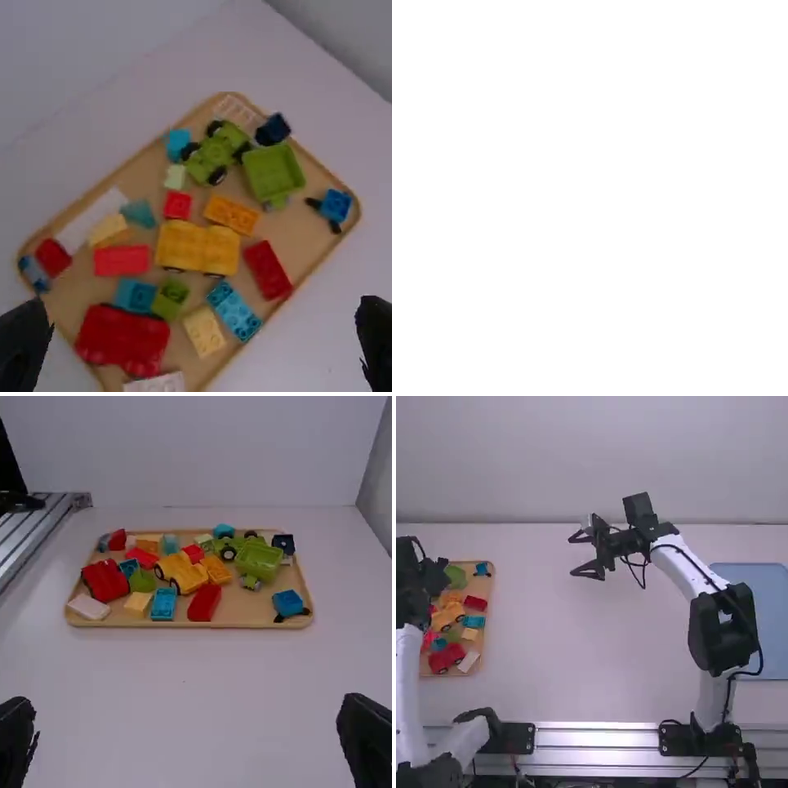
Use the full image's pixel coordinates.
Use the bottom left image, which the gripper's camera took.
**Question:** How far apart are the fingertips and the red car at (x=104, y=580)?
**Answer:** 18 inches.

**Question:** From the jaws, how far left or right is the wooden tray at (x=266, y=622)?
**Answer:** 5 inches to the right.

